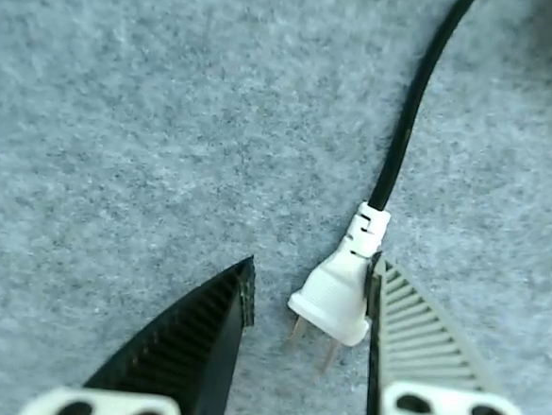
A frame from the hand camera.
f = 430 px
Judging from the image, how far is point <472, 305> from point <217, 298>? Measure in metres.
0.084
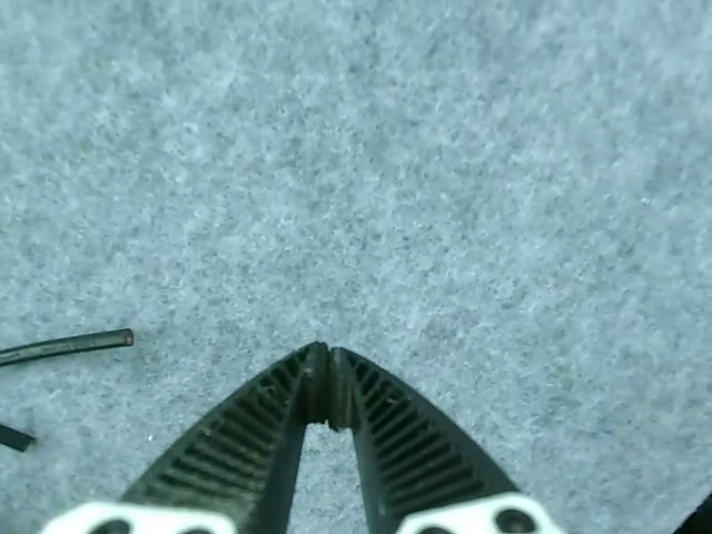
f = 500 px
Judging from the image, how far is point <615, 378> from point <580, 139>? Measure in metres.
0.077
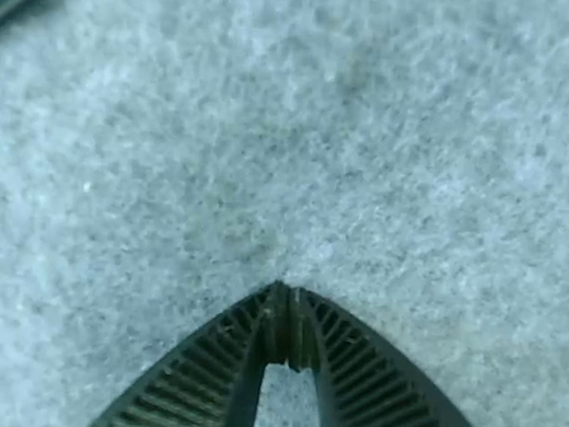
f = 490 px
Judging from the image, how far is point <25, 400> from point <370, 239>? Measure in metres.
0.098
